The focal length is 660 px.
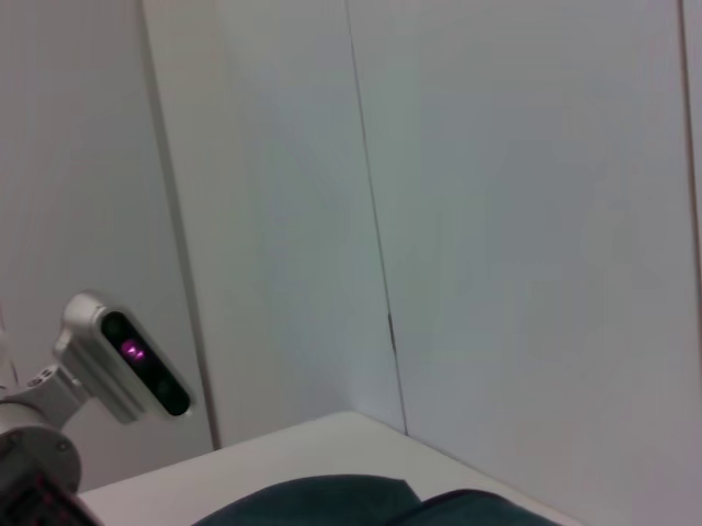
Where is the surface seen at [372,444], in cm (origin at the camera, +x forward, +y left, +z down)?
(77.6, -1.6, 21.0)

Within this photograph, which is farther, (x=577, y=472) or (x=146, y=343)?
(x=577, y=472)

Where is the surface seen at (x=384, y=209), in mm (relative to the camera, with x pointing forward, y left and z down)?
(705, -28, -59)

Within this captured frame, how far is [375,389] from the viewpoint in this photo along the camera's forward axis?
80.9cm

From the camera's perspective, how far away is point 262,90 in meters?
0.921

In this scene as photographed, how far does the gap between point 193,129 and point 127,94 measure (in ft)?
0.842

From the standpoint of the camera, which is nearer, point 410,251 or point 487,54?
point 487,54

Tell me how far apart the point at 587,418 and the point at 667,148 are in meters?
0.211

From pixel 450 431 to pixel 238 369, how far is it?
2.276 ft

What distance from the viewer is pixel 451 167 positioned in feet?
1.884

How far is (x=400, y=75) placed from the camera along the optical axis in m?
0.621

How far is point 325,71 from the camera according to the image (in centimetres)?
75.6

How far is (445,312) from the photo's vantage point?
63.0 cm

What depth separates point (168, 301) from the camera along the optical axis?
4.834ft

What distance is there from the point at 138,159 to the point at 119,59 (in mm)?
203

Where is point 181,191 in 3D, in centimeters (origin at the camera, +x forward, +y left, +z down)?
(138.8, 36.8, -15.4)

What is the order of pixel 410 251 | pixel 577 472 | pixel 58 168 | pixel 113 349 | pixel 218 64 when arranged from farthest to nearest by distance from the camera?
pixel 58 168 > pixel 218 64 > pixel 410 251 > pixel 577 472 > pixel 113 349

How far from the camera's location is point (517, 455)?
0.588 metres

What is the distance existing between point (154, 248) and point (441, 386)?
0.951m

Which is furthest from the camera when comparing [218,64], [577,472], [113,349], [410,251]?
[218,64]

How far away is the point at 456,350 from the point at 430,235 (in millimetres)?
112

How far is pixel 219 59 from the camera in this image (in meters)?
1.040

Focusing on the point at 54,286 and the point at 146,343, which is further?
the point at 54,286
